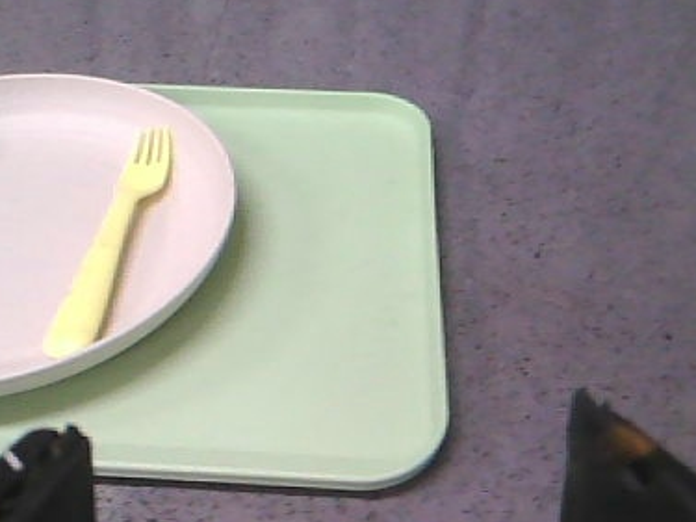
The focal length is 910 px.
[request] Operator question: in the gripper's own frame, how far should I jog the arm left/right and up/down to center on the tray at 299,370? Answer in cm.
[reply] 0.7 centimeters left, then 11.5 centimeters down
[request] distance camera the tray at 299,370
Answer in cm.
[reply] about 38.1 centimeters
